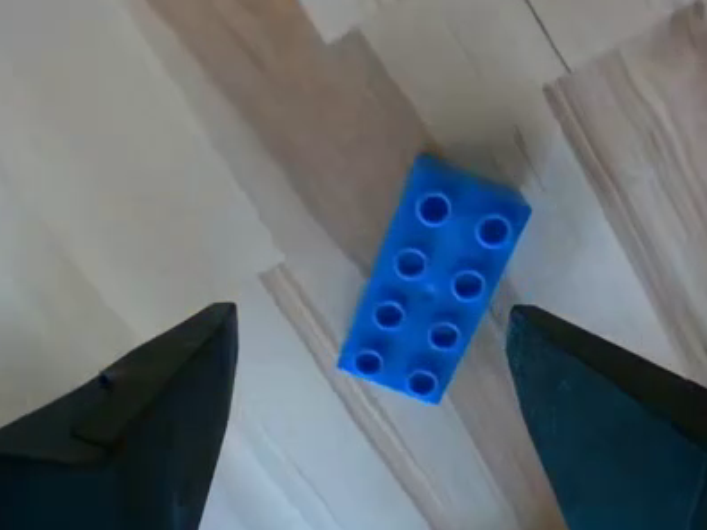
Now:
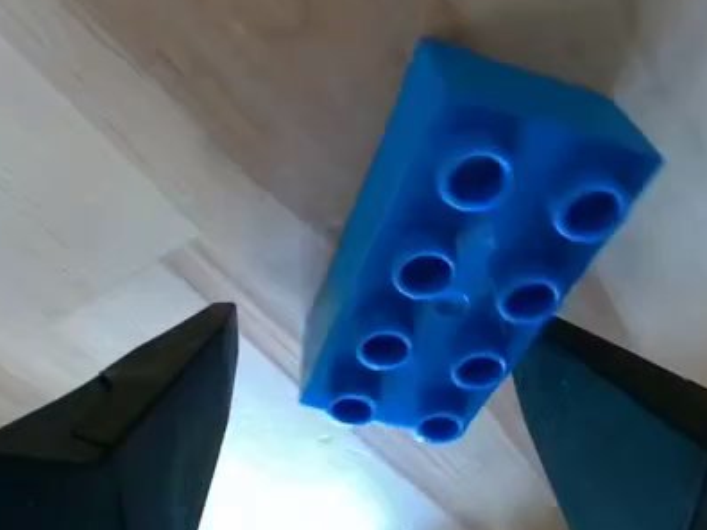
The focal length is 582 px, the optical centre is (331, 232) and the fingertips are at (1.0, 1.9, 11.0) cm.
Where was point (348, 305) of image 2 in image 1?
[368, 290]
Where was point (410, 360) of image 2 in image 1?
[404, 327]
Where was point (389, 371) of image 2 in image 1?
[391, 334]
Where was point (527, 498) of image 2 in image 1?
[498, 524]
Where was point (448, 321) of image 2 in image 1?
[425, 301]
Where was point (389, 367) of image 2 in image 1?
[391, 330]
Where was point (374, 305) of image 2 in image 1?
[383, 288]
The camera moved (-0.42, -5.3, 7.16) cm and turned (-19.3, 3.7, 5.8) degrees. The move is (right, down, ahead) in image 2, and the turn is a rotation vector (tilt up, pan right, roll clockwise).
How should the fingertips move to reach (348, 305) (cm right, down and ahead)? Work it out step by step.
Same point in image 1: (368, 290)
Lens distortion: small
With the camera's turn undone = (368, 290) rotated by (19.3, -3.7, -5.8) degrees = (326, 89)
Disparity in y = 89 - 305 = -216 px
Pixels from centre = 89 - 232 = -143 px
Depth = (focal length × move down - pixels from centre × move ahead) / disparity = (582 × (-5.3) - (-143) × 7.16) / (-216) = (-3084.6 - (-1023.88)) / (-216) = -2060.72 / (-216) = 9.5 cm
Right of the camera = (x - centre x) × depth / focal length = (348 - 331) × 9.5 / 582 = 0.3 cm
Down from the camera = (y - centre y) × depth / focal length = (305 - 232) × 9.5 / 582 = 1.2 cm
From the fingertips = (right, down, depth) - fingertips = (0.3, 1.2, 9.5) - (1.0, 1.9, 11.0) = (-0.7, -0.7, -1.5) cm
Would closing now pinch that exact spot? maybe
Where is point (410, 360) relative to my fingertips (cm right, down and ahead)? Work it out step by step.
Same point in image 1: (404, 327)
Lens distortion: small
With the camera's turn undone = (404, 327) rotated by (19.3, -3.7, -5.8) degrees = (365, 123)
Disparity in y = 123 - 360 = -237 px
Pixels from centre = 123 - 232 = -109 px
Depth = (focal length × move down - pixels from centre × move ahead) / disparity = (582 × (-5.3) - (-109) × 7.16) / (-237) = (-3084.6 - (-780.44)) / (-237) = -2304.16 / (-237) = 9.7 cm
Right of the camera = (x - centre x) × depth / focal length = (410 - 331) × 9.7 / 582 = 1.3 cm
Down from the camera = (y - centre y) × depth / focal length = (360 - 232) × 9.7 / 582 = 2.1 cm
From the fingertips = (right, down, depth) - fingertips = (1.3, 2.1, 9.7) - (1.0, 1.9, 11.0) = (0.3, 0.2, -1.3) cm
Would closing now pinch that exact spot? yes
